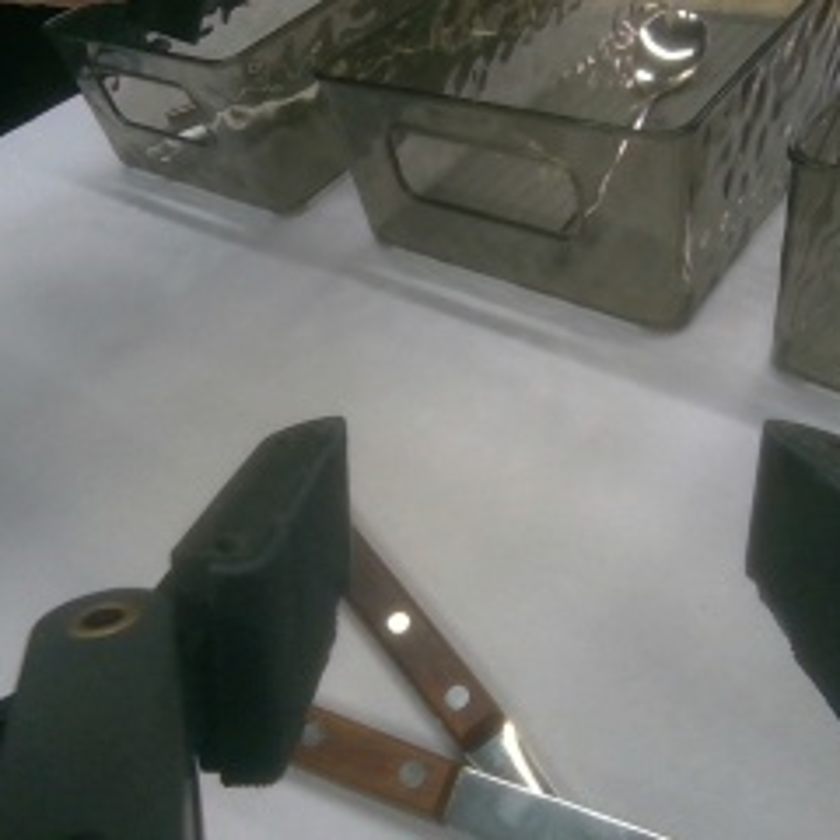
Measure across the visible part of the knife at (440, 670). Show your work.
Actual size: about 1.4 cm
Edges: (417, 688), (461, 654)
Size in the image = sqrt((461 - 417)^2 + (688 - 654)^2) = 56 px
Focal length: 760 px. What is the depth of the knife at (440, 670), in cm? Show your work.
Depth = focal length * actual size / size in the image = 760 * 1.4 / 56 = 19.0 cm
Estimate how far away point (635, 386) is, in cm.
25.5
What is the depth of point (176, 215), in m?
0.39
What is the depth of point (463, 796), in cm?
16.9
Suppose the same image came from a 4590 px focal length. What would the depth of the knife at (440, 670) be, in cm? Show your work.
Depth = focal length * actual size / size in the image = 4590 * 1.4 / 56 = 114.8 cm
